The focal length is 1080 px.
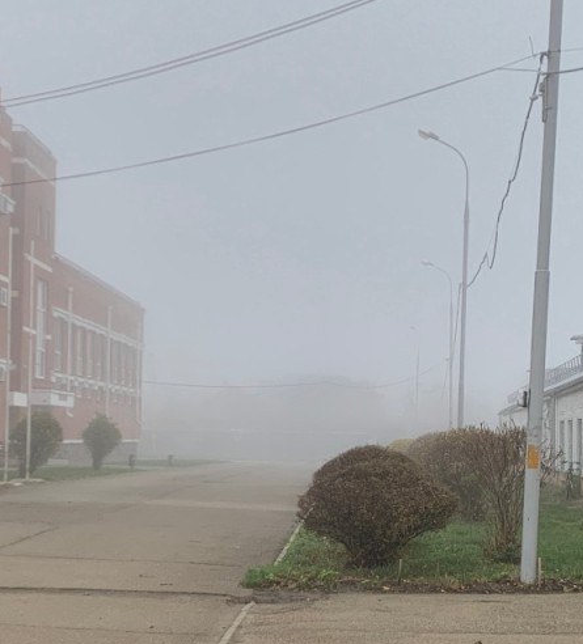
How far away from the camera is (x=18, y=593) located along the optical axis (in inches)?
426

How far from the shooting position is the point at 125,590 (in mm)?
11201

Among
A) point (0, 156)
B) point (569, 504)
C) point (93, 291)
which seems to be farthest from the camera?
point (93, 291)

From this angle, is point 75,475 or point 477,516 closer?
point 477,516

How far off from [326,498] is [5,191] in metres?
37.4

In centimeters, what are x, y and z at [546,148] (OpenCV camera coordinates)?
(289, -196, 1239)

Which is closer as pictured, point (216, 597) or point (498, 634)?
point (498, 634)

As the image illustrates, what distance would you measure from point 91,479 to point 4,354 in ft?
48.1

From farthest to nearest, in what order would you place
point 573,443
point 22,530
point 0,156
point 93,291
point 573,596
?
1. point 93,291
2. point 0,156
3. point 573,443
4. point 22,530
5. point 573,596

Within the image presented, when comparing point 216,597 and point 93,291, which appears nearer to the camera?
point 216,597

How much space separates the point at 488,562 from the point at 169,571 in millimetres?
3956

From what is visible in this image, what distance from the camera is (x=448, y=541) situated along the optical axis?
52.6 ft

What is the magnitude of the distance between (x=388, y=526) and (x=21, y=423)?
83.0 feet

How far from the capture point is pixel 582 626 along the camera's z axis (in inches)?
362

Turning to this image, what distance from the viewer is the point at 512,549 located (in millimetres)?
13594

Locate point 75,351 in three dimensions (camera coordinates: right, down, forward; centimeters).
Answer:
(-1305, 178, 6469)

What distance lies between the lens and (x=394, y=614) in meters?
9.84

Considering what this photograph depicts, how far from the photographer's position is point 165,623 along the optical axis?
9.38 metres

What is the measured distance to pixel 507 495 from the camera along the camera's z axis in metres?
13.7

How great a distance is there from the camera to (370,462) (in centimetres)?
1304

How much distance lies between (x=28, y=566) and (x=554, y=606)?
20.5 ft

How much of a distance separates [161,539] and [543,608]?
7.45 metres

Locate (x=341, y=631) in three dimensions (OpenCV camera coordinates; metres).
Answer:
(0.41, 2.58, 8.93)
